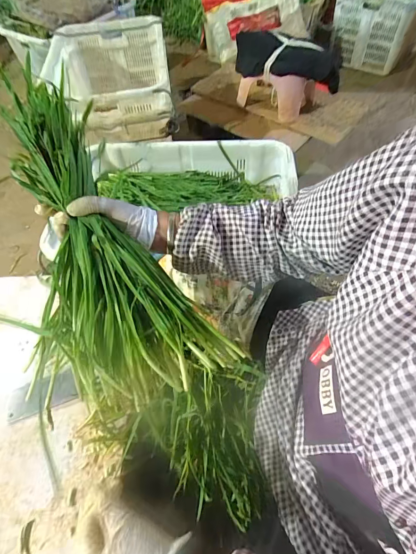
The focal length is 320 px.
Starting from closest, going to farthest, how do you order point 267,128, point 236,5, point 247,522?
point 247,522 → point 267,128 → point 236,5

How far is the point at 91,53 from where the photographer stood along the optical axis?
4.646 feet

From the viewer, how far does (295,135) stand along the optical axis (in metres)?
1.336

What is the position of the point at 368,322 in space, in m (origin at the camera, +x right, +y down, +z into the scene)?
(0.132, 0.037, 0.259)

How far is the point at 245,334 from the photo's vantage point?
24.08 inches

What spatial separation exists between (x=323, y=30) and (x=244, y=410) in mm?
2449

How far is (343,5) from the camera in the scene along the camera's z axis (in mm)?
2006

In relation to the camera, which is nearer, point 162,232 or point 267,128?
point 162,232

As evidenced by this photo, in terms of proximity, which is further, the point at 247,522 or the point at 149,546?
the point at 247,522

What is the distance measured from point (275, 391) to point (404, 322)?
34.5 centimetres

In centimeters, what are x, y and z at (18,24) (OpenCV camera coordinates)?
(-88.7, -118.2, 147.8)

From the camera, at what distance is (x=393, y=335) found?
0.813 ft

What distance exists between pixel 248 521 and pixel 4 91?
2.686 m

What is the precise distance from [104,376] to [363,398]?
297 millimetres

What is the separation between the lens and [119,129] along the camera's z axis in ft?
3.922

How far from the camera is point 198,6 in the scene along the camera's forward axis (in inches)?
80.74

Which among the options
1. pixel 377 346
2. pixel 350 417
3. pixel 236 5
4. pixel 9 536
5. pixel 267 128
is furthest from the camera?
pixel 236 5

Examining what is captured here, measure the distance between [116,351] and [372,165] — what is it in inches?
13.93

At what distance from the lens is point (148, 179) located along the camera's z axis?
40.37 inches

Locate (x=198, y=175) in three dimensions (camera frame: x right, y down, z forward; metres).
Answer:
(-0.032, -0.352, 1.097)

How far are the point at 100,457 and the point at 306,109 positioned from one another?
1582 millimetres

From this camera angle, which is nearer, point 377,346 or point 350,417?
point 377,346

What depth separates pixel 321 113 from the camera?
136.7cm
